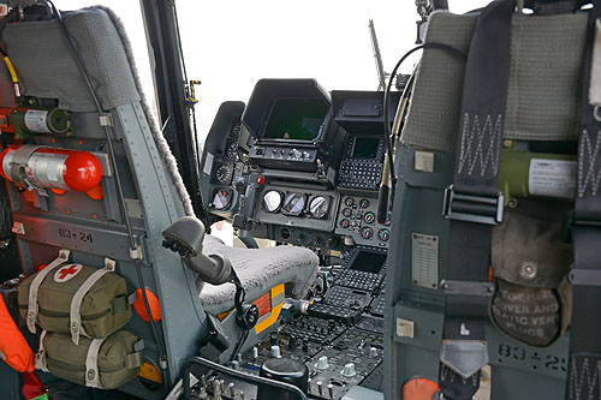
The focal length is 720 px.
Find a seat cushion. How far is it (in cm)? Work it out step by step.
Pixel: (257, 273)
Edges: (196, 282), (319, 262)
Size in pixels = √((319 − 196)² + (282 − 262)²) = 125 px
True size ≈ 29.4 cm
Depth = focal length × true size ÷ size in pixels = 720 × 29.4 ÷ 125 = 169.3 cm
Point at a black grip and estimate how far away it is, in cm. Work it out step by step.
Pixel: (382, 203)
Edges: (381, 222), (385, 185)
Size in pixels = √((385 − 381)² + (222 − 185)²) = 37 px
True size ≈ 5.3 cm
Depth = focal length × true size ÷ size in pixels = 720 × 5.3 ÷ 37 = 103.1 cm
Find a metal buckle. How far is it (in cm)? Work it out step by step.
Pixel: (472, 207)
Edges: (442, 203), (503, 210)
Size in pixels = √((503 − 442)² + (210 − 203)²) = 61 px
True size ≈ 7.3 cm
Depth = focal length × true size ÷ size in pixels = 720 × 7.3 ÷ 61 = 86.2 cm
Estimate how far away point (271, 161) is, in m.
2.297
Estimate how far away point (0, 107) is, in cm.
138.2
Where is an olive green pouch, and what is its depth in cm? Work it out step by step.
Pixel: (531, 274)
Edges: (531, 200), (531, 345)
Size in pixels = 345 − 200 = 145 px
True size ≈ 17.8 cm
Depth = focal length × true size ÷ size in pixels = 720 × 17.8 ÷ 145 = 88.4 cm
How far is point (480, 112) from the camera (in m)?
0.864
